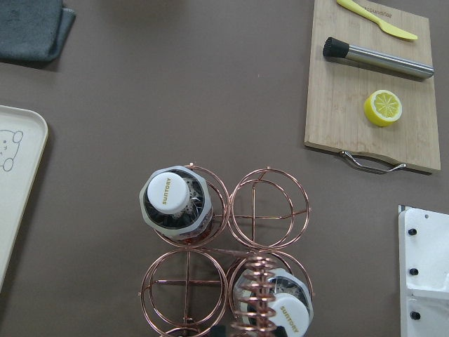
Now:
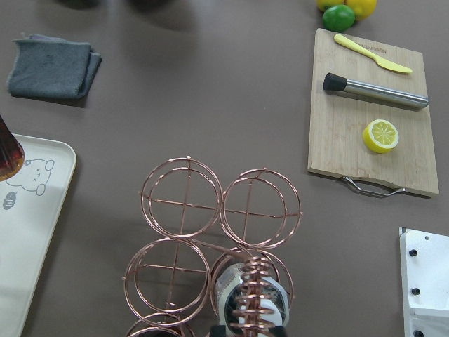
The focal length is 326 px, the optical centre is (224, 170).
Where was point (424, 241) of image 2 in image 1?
[424, 220]
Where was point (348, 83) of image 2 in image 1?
[350, 50]
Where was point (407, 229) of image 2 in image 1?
[407, 207]
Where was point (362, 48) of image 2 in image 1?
[365, 11]
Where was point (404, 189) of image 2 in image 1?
[405, 164]
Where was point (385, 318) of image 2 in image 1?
[382, 299]
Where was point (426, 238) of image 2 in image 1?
[426, 216]
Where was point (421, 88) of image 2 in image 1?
[426, 57]
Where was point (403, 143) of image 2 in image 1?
[406, 116]
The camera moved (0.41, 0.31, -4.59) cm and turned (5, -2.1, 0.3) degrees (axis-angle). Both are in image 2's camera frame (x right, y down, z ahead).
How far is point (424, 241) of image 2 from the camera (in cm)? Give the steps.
Same point in image 1: (424, 220)
Lens distortion: small
Corrected for the turn = (424, 220) rotated by (-5, 2.1, -0.3) degrees = (445, 250)
Parallax in x = 445 - 424 = 21 px
Pixels from centre = 445 - 224 = 221 px
Depth = (focal length * move right - pixels from centre * move ahead) / parallax = (326 * 0.41 - 221 * (-4.59)) / 21 = (133.66 - (-1014.39)) / 21 = 1148.05 / 21 = 54.7 cm
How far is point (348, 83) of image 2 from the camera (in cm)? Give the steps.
Same point in image 1: (350, 50)
Lens distortion: small
Corrected for the turn = (350, 50) rotated by (-5, 2.1, -0.3) degrees = (360, 79)
Parallax in x = 360 - 348 = 12 px
Pixels from centre = 360 - 224 = 136 px
Depth = (focal length * move right - pixels from centre * move ahead) / parallax = (326 * 0.41 - 136 * (-4.59)) / 12 = (133.66 - (-624.24)) / 12 = 757.9 / 12 = 63.2 cm
